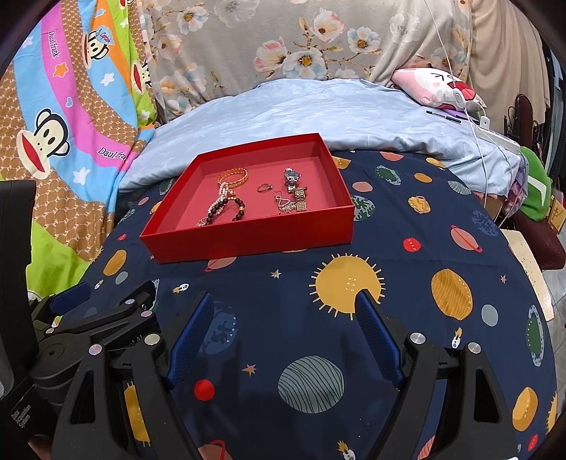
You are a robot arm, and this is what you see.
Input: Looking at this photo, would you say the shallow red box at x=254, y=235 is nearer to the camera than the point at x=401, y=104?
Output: Yes
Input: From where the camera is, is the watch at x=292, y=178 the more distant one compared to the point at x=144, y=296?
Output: Yes
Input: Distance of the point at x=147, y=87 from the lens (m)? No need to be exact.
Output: Roughly 0.71 metres from the viewpoint.
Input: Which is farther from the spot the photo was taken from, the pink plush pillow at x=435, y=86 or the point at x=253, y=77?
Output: the point at x=253, y=77
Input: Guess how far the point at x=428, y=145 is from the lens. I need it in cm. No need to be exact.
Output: Maybe 36 centimetres.
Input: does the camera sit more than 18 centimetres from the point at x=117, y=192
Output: Yes
